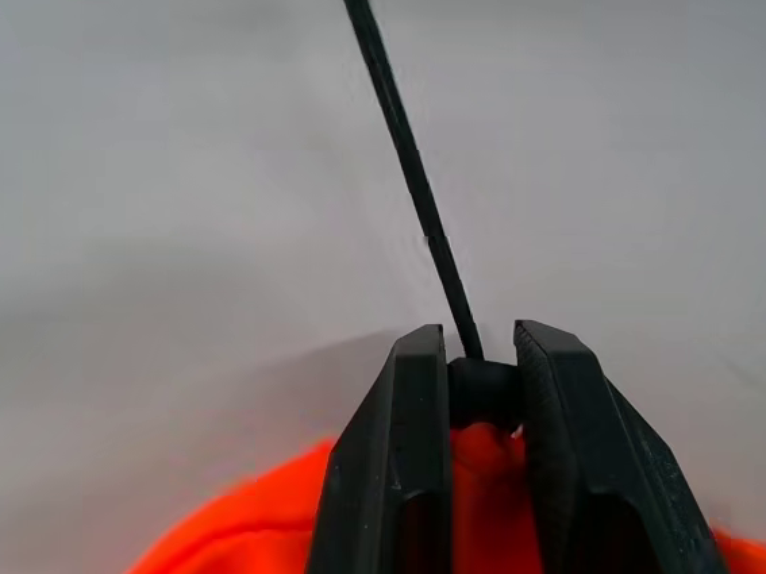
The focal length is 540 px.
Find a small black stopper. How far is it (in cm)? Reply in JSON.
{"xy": [482, 386], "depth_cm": 8.9}
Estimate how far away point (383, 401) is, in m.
0.07
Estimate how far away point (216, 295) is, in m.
0.11
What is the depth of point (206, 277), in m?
0.11
